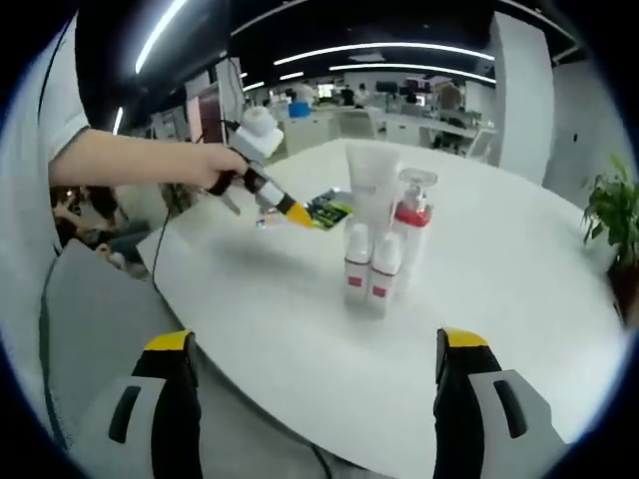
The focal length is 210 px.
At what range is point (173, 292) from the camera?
1.034 ft

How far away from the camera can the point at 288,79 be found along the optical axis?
4219 mm

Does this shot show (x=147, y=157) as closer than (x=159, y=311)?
Yes

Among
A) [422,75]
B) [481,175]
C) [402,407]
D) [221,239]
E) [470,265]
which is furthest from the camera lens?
[422,75]

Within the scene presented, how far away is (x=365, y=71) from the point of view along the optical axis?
3786mm

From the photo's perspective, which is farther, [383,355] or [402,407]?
[383,355]

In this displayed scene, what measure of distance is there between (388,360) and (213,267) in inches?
12.94

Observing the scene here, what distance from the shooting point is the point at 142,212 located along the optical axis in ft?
4.541

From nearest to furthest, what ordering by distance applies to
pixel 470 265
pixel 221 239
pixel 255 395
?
pixel 255 395 < pixel 470 265 < pixel 221 239

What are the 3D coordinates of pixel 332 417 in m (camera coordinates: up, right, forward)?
(-0.180, 0.018, 0.159)

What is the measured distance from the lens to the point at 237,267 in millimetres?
356

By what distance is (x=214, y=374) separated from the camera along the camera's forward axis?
20.5cm

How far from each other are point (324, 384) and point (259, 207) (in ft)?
1.465

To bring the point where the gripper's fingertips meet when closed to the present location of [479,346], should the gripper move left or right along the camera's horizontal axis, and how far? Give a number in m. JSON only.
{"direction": "right", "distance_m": 0.065}

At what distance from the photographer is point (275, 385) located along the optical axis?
193 millimetres

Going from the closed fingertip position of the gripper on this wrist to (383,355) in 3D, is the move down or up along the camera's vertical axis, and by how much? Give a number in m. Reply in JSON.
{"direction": "down", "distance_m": 0.077}

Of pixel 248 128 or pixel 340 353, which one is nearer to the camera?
pixel 340 353

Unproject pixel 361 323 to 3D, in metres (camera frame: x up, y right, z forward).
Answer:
(-0.105, 0.058, 0.250)

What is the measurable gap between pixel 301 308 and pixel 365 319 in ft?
0.289

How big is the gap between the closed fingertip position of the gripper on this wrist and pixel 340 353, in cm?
12.1

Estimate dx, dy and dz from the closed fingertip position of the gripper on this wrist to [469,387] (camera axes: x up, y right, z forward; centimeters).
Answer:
(0.4, 4.2, -8.3)

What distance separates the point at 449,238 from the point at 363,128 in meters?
1.831

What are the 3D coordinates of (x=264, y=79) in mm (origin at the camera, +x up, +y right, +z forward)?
(4063, -1296, 4063)

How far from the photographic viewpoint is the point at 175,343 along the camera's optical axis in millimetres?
79

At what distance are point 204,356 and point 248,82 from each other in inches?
224.06

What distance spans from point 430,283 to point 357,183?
0.189 meters

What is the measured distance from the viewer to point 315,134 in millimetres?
2582
